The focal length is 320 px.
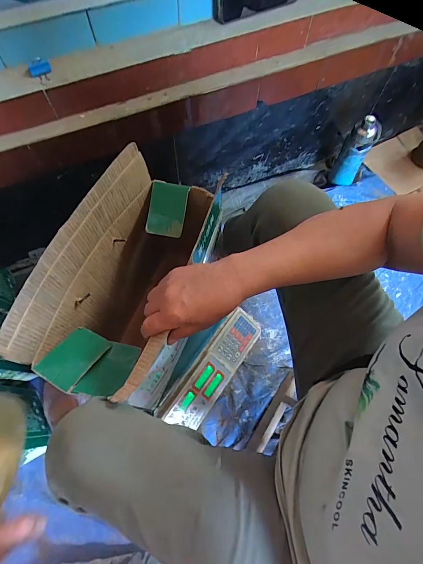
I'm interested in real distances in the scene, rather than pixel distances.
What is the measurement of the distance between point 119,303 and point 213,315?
1.317 ft

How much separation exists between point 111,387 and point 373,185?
0.927 metres

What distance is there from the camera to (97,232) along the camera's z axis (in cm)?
49.8

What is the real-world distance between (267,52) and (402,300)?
66.0 centimetres

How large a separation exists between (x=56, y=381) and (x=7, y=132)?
1.323ft

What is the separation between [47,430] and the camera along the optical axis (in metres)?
0.704

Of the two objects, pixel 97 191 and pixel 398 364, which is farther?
pixel 97 191

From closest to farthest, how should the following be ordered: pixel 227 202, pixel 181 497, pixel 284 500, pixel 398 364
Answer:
pixel 398 364
pixel 181 497
pixel 284 500
pixel 227 202

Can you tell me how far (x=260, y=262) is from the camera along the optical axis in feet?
1.232

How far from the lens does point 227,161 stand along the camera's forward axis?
1.017 m

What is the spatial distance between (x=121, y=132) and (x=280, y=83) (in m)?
0.330

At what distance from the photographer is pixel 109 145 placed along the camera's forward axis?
628 millimetres

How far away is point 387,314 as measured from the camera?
436 millimetres

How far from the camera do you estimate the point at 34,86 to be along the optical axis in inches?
19.23

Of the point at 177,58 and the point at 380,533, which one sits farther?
the point at 177,58

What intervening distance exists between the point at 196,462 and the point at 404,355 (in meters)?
0.242

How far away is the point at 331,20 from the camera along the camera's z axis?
2.027 ft

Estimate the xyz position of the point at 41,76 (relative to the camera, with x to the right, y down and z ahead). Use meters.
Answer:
(-0.260, -0.316, 0.497)

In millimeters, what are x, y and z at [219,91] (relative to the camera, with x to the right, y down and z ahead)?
(15, -364, 620)

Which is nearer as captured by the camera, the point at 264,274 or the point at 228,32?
the point at 264,274

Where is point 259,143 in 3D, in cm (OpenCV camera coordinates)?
(12.8, -36.7, 86.0)

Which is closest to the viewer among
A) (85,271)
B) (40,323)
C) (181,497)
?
(181,497)

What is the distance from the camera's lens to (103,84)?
0.534m
